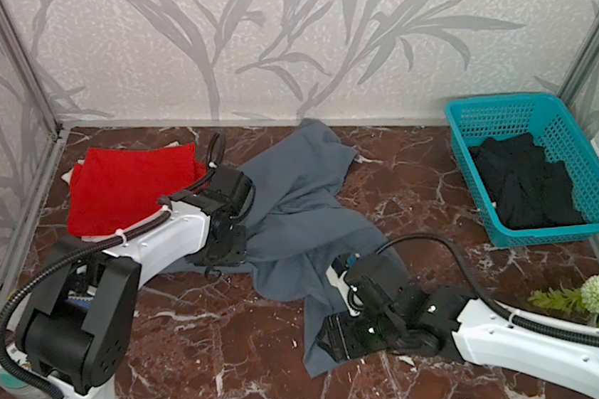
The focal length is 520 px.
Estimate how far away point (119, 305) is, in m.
0.50
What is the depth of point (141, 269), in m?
0.52
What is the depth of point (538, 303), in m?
0.84
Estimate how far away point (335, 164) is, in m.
1.14
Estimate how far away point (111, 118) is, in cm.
127.9
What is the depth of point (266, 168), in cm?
114.7
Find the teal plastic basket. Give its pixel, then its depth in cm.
(533, 175), 110.8 cm
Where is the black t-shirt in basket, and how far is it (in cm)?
(525, 190), 105.1 cm
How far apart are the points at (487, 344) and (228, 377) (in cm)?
46.2
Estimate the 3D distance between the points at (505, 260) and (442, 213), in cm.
14.9
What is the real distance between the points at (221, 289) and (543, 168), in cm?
72.7
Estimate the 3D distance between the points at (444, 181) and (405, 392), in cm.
46.3
